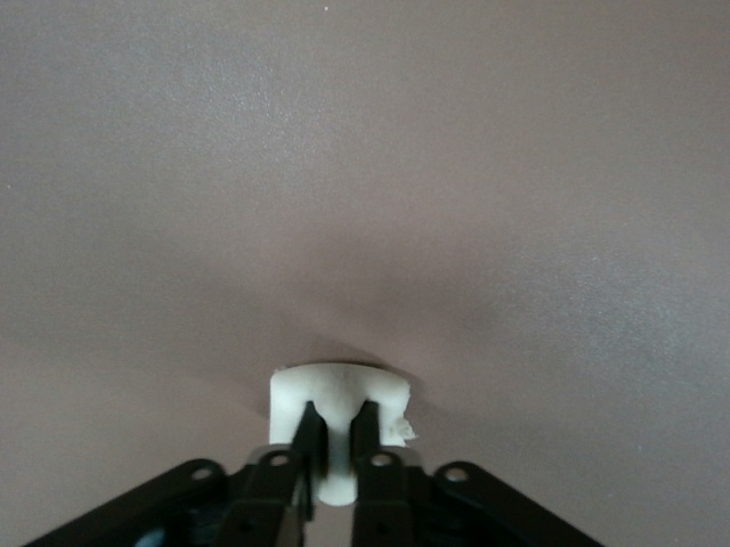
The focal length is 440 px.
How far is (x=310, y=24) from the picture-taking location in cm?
15.3

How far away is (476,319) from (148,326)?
0.129 metres

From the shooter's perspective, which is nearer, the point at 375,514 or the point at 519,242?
the point at 375,514

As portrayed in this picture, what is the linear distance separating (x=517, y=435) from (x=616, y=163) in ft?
0.365

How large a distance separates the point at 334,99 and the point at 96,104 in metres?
0.087

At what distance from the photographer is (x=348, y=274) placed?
0.168 meters

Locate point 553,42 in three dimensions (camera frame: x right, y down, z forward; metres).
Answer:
(0.064, -0.082, 0.151)

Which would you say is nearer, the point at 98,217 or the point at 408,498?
the point at 408,498

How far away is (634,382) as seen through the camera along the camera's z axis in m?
0.173

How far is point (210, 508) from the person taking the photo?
107 mm

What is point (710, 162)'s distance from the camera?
15.7cm

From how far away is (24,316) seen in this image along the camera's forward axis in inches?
6.92

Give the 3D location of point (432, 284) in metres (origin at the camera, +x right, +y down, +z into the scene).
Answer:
(0.024, 0.002, 0.168)

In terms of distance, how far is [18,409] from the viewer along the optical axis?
0.602 feet

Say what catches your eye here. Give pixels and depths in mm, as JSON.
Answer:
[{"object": "bun", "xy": [337, 416], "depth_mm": 152}]

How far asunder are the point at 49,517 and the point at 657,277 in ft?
0.891

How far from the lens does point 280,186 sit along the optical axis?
6.42 inches
